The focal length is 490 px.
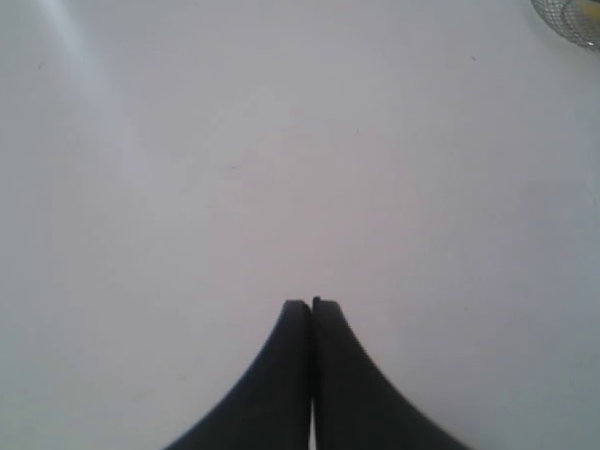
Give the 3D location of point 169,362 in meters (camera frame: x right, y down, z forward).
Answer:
(-0.062, 0.065, 0.235)

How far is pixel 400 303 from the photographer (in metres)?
0.243

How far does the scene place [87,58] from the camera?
43.2 centimetres

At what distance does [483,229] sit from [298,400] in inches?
8.57

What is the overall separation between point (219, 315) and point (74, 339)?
72 millimetres

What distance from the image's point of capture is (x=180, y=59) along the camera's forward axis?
0.417 m

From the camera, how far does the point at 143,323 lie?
25.1 centimetres

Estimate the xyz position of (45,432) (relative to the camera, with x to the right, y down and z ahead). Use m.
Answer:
(-0.112, 0.091, 0.220)

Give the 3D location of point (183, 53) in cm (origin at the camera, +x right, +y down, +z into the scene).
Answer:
(-10.1, -15.0, 42.4)

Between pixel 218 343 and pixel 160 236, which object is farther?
pixel 160 236

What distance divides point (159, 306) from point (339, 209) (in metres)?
0.114

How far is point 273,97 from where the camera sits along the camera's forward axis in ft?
1.210

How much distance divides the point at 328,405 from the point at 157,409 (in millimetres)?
170

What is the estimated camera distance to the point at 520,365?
0.218 metres

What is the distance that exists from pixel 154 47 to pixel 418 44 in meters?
0.231

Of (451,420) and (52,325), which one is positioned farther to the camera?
(52,325)

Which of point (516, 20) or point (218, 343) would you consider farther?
point (516, 20)

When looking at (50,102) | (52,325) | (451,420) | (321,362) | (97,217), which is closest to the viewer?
(321,362)

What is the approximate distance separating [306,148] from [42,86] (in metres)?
0.243

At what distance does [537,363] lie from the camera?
217 mm

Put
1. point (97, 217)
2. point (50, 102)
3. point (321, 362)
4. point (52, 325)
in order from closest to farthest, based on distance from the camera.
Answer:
point (321, 362) < point (52, 325) < point (97, 217) < point (50, 102)

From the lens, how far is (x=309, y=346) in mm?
94

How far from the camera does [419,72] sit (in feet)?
1.214
